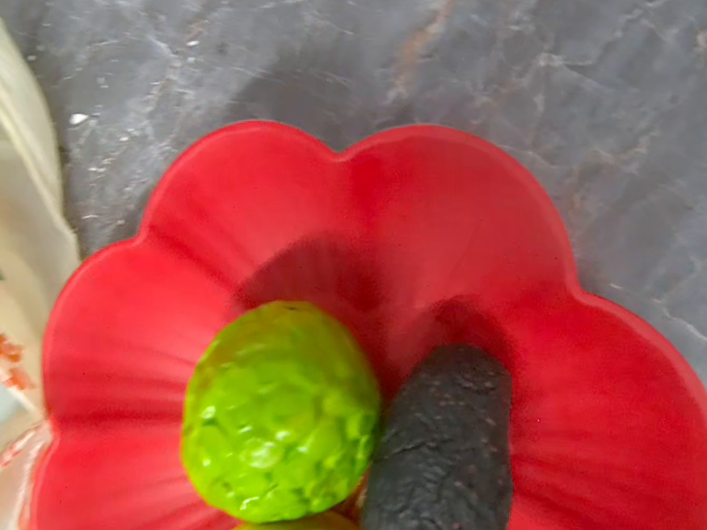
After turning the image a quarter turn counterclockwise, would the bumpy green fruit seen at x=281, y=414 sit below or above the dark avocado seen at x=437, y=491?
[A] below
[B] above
A
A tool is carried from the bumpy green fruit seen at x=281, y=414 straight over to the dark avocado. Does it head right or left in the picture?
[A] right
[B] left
A
